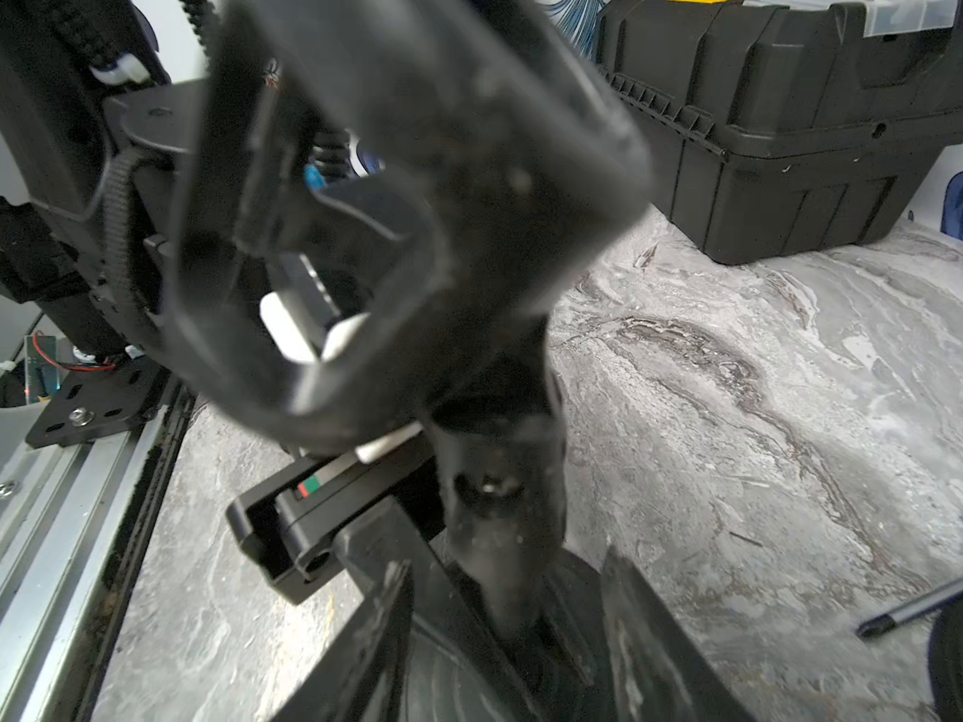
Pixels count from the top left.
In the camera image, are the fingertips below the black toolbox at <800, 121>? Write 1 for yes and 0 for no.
1
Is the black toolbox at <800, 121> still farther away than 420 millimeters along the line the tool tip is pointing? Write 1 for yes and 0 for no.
0
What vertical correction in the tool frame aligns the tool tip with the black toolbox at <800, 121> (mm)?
up: 98 millimeters
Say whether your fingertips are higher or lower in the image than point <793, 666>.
higher
